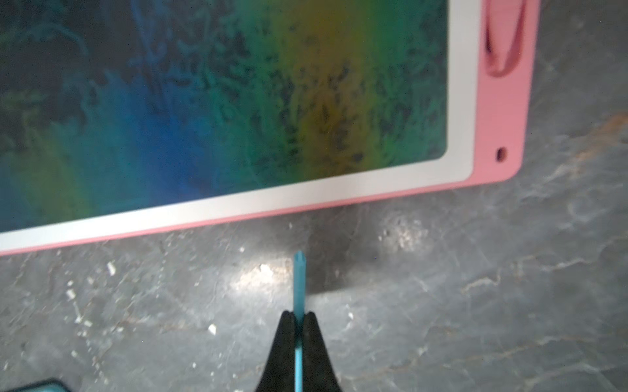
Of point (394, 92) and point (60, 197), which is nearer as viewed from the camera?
point (394, 92)

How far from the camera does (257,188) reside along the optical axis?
90mm

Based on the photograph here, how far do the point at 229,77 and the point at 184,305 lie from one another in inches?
4.30

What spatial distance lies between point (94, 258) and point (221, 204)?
0.272 ft

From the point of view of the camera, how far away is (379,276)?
10.0 cm

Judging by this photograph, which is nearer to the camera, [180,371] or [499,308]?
[499,308]

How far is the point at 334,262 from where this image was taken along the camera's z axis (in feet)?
0.328

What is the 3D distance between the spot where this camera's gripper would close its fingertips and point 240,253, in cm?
4.1

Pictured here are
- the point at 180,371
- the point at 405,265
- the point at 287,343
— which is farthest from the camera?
the point at 180,371

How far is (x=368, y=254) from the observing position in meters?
0.097

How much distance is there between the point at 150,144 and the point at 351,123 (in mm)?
81

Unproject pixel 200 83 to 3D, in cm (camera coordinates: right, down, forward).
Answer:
(-3.8, -3.9, 8.1)

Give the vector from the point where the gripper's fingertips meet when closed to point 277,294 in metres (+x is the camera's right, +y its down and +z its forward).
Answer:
(-0.014, -0.005, 0.014)

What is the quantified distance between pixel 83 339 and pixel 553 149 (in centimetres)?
25.3

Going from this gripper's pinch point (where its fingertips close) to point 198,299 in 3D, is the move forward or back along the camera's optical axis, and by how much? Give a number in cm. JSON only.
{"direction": "forward", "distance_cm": 2.1}

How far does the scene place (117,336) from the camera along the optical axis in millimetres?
132

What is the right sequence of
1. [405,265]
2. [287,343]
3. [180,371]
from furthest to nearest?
[180,371] > [405,265] > [287,343]

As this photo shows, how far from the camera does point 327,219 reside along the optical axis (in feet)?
0.308

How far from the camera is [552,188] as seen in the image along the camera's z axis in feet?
0.264

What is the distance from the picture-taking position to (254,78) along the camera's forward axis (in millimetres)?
78

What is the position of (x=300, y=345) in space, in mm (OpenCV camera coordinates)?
(-2, 55, 86)

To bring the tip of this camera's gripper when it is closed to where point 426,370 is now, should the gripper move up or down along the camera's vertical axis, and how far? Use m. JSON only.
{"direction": "down", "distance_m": 0.033}

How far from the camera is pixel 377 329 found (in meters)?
0.108

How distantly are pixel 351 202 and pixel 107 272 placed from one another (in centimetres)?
13.2

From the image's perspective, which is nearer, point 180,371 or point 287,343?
point 287,343

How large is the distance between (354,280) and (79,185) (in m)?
0.132

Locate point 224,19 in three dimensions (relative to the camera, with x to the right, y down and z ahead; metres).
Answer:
(-0.027, -0.056, 0.074)
